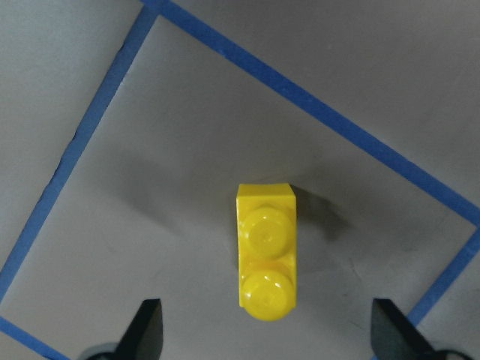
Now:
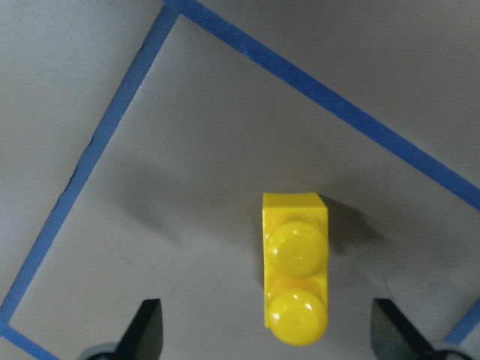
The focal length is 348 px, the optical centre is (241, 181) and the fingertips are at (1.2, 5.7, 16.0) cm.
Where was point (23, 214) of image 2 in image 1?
[9, 206]
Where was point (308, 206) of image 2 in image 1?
[279, 195]
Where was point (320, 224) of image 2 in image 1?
[289, 211]
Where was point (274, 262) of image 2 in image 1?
[246, 245]
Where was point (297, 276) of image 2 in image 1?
[267, 257]
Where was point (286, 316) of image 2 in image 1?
[257, 293]
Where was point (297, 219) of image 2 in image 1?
[267, 206]
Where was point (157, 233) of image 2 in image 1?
[140, 222]
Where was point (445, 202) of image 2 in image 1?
[406, 191]
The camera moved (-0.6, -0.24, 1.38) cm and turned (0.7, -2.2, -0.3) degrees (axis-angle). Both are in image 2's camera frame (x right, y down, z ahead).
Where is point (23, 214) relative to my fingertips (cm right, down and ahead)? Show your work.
Match in image 1: (9, 206)
Lens distortion: small
Without the rotation = (9, 206) rotated by (-0.7, 2.2, 0.3) degrees = (27, 208)
Shift in y = 208 - 214 = -6 px, too small to triangulate
Depth ≈ 21.4 cm
Right of the camera = (x - centre x) × depth / focal length = (23 - 241) × 21.4 / 348 = -13.4 cm
Down from the camera = (y - centre y) × depth / focal length = (214 - 181) × 21.4 / 348 = 2.0 cm
Offset = (right, down, depth) - fingertips = (-13.4, 2.0, 21.4) - (1.2, 5.7, 16.0) = (-14.6, -3.7, 5.4) cm
Between the fingers? no
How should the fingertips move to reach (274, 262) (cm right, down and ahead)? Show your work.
Match in image 1: (246, 245)
Lens distortion: small
Without the rotation = (246, 245) rotated by (-0.7, 2.2, 0.3) degrees = (259, 250)
Shift in x = 259 - 274 = -15 px
Pixels from centre = 259 - 241 = 18 px
Depth = (focal length × move right - pixels from centre × move ahead) / shift = (348 × (-0.6) - 18 × 1.38) / (-15) = (-208.8 - 24.84) / (-15) = -233.64 / (-15) = 15.6 cm
Right of the camera = (x - centre x) × depth / focal length = (274 - 241) × 15.6 / 348 = 1.5 cm
Down from the camera = (y - centre y) × depth / focal length = (262 - 181) × 15.6 / 348 = 3.6 cm
Offset = (right, down, depth) - fingertips = (1.5, 3.6, 15.6) - (1.2, 5.7, 16.0) = (0.3, -2.1, -0.4) cm
Between the fingers? no
